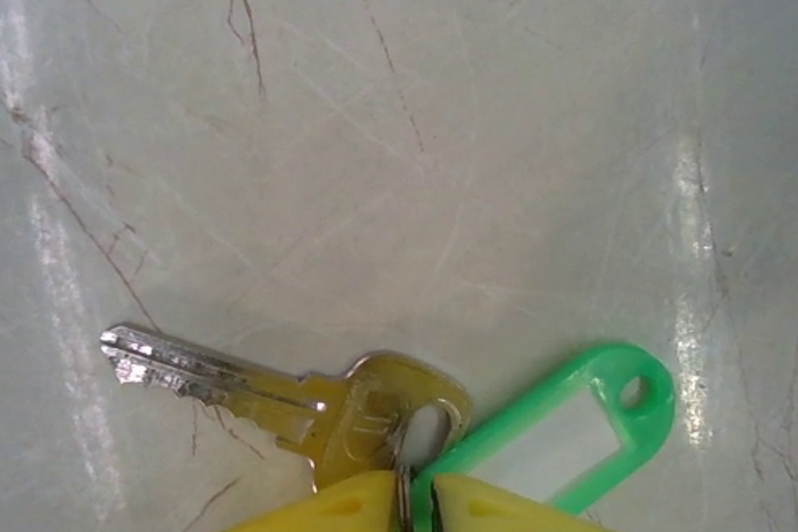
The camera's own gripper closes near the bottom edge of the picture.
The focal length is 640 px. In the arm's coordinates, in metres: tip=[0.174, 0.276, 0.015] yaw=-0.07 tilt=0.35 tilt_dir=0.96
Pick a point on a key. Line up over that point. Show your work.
Key: at (344, 419)
Where the gripper would land: (412, 494)
Gap right in the image ≈ -0.010 m
Gap up in the image ≈ 0.012 m
Image right, in the arm's axes = (cos(yaw), sin(yaw)) = (cos(-0.07), sin(-0.07)) = (0.998, -0.070)
Image up, in the arm's axes = (-sin(yaw), cos(yaw)) = (0.070, 0.998)
Move = gap right × image right + gap up × image up = -0.010 × (0.998, -0.070) + 0.012 × (0.070, 0.998) = (-0.009, 0.013) m
Goal = tip + move = (0.174, 0.276) + (-0.009, 0.013) = (0.165, 0.289) m
Distance to move = √((-0.009)² + 0.013²) = 0.016 m
Lined up already (within 0.02 m)? 0.016 < 0.02, so yes
